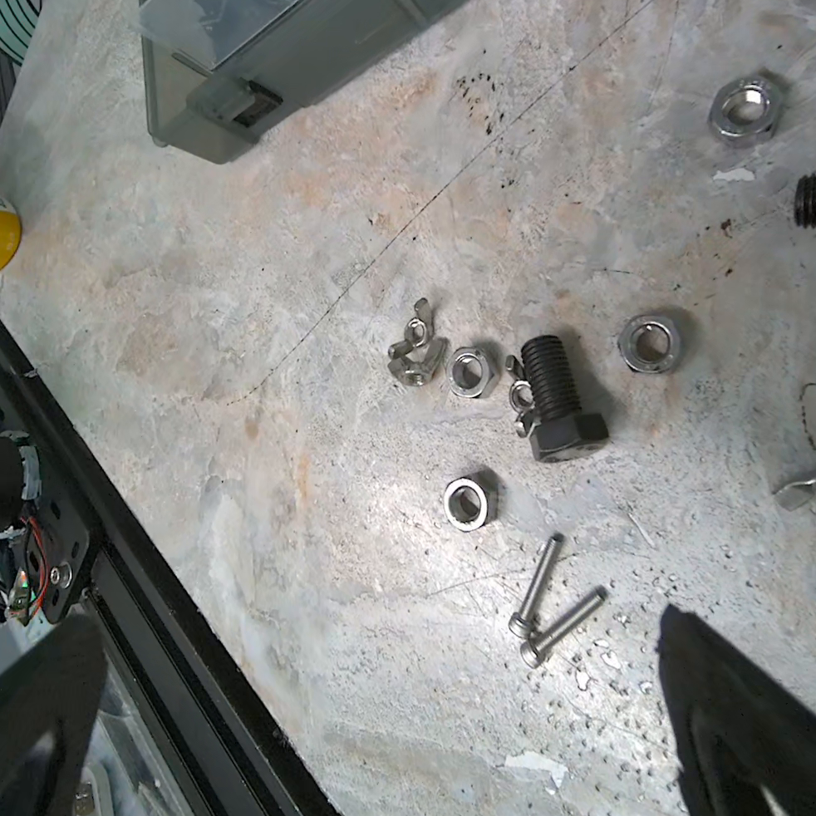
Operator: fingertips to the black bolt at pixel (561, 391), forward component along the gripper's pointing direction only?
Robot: Approximately 0.106 m
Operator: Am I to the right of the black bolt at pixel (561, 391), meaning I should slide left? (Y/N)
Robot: N
